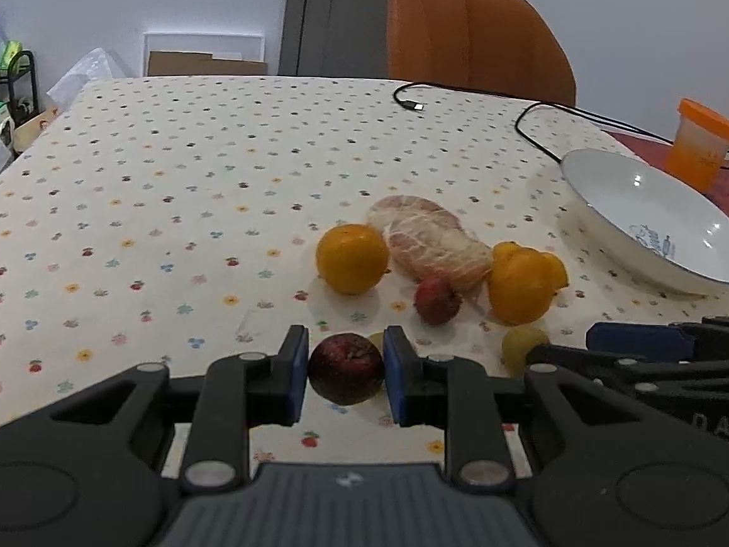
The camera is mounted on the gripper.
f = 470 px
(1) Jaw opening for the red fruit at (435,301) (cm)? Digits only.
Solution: 2.2
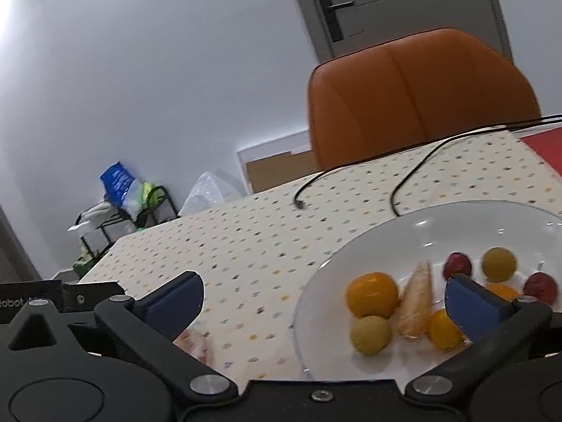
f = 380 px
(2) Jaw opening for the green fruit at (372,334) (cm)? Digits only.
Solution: 2.7
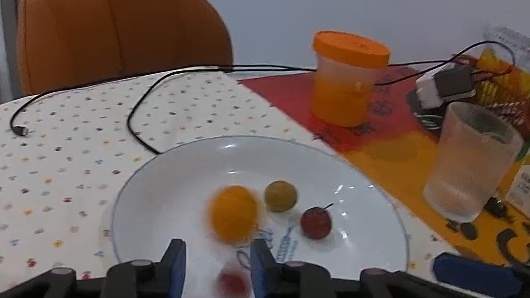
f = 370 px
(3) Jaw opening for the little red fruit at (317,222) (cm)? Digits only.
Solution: 2.4
